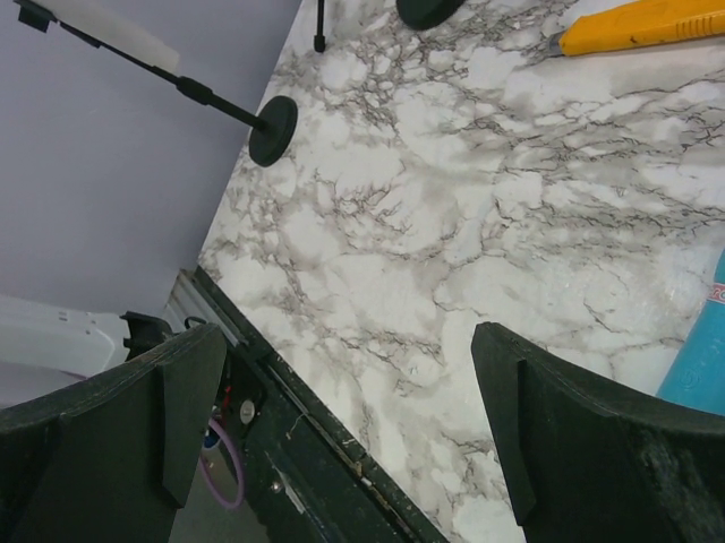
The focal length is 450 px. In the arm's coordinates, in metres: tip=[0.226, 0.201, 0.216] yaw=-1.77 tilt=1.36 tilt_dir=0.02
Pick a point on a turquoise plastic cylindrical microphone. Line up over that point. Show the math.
Turquoise plastic cylindrical microphone: pixel (693, 384)
Where the gripper would land: (580, 390)
Error right in the picture ≈ 0.066 m
Error up in the picture ≈ -0.008 m
Picture right, in the arm's axes = (cos(yaw), sin(yaw)) = (cos(-1.77), sin(-1.77)) = (-0.198, -0.980)
Picture up, in the arm's axes = (-sin(yaw), cos(yaw)) = (0.980, -0.198)
Move = error right × picture right + error up × picture up = 0.066 × (-0.198, -0.980) + (-0.008) × (0.980, -0.198) = (-0.021, -0.063) m
Goal = tip + move = (0.226, 0.201) + (-0.021, -0.063) = (0.205, 0.138) m
Length of the move = √((-0.021)² + (-0.063)²) = 0.066 m
Lined up to begin with (within 0.02 m)? 0.066 ≥ 0.02, so no
